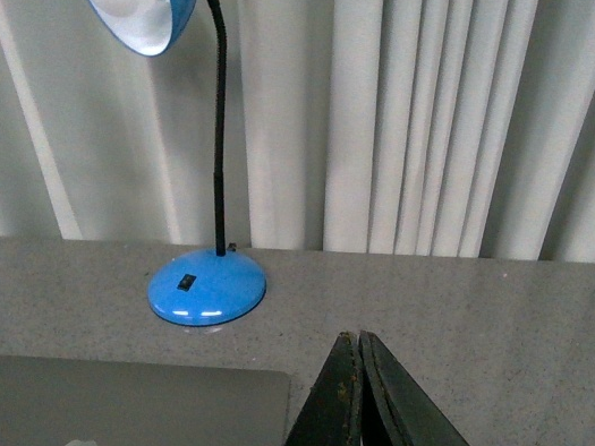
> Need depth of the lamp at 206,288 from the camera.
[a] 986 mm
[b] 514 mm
b
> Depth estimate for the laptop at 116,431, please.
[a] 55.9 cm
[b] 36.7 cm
b
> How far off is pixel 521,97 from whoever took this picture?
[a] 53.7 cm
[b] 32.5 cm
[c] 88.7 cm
a
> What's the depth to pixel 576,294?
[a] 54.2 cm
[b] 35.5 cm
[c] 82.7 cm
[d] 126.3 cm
a
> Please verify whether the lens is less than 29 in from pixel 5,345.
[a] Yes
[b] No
a
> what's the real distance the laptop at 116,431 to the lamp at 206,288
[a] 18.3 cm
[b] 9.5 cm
a
